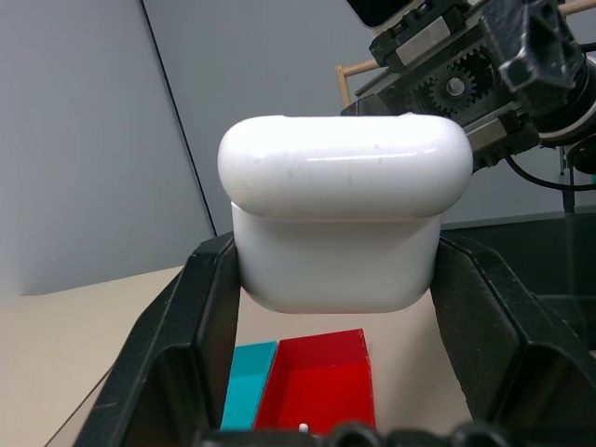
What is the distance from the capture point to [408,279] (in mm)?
85

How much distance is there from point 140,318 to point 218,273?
0.057ft

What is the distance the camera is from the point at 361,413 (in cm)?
24.7

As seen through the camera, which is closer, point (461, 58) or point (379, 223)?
point (379, 223)

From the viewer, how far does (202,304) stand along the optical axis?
0.217 feet

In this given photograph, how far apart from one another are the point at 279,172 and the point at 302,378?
26.5cm

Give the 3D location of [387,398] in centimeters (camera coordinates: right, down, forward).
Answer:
(6.3, 12.0, 25.4)

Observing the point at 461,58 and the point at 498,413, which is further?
the point at 461,58

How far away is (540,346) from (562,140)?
0.863ft

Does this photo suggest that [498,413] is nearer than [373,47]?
Yes

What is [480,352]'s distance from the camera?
6.8 cm

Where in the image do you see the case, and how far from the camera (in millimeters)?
(345, 224), 81 millimeters

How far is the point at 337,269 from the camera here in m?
0.086

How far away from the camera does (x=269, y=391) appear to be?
26.5 centimetres

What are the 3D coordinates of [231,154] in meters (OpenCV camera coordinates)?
(-0.013, -0.014, 0.070)

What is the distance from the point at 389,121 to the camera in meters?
0.068

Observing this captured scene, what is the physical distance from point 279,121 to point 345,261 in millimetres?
35

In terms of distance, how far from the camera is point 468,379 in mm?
72
